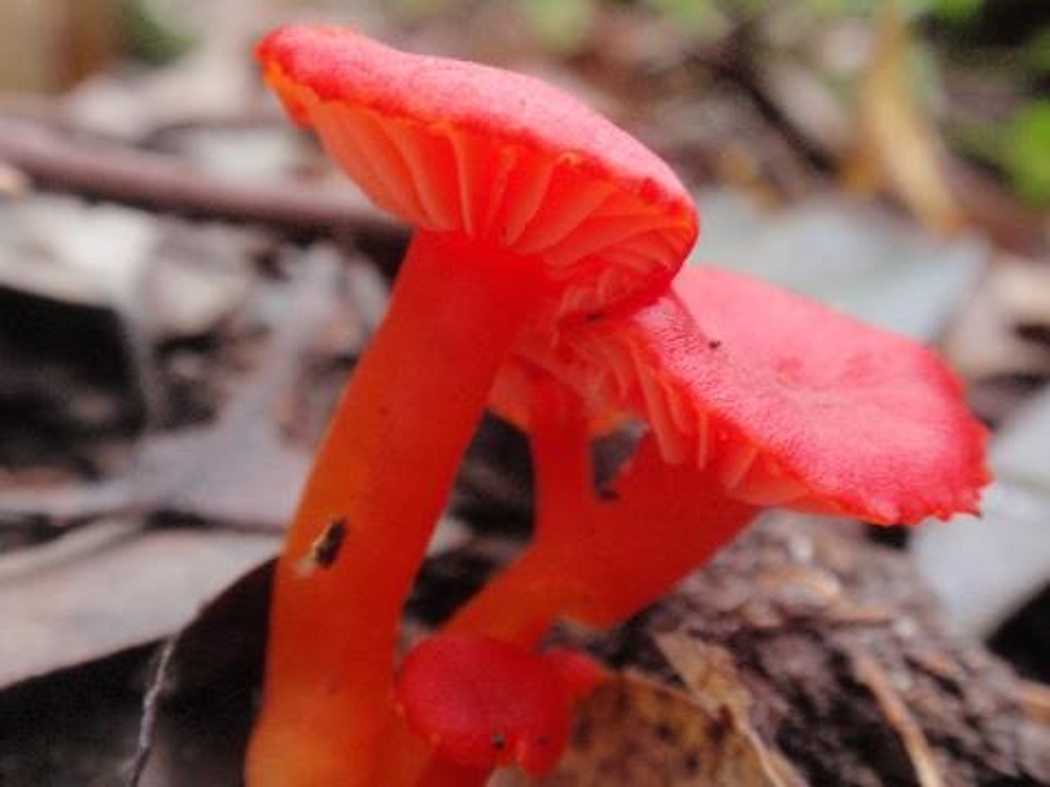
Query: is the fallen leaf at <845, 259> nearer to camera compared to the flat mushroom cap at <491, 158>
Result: no
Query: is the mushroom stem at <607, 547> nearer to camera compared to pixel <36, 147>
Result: yes
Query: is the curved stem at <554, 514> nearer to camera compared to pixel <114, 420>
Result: yes
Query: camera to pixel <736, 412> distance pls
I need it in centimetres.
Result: Roughly 9.4 cm from the viewpoint.
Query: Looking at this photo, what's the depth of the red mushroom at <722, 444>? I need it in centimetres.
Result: The camera is 9.7 cm from the red mushroom at <722, 444>.
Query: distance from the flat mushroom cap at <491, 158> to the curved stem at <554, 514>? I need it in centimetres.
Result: approx 2.6 cm
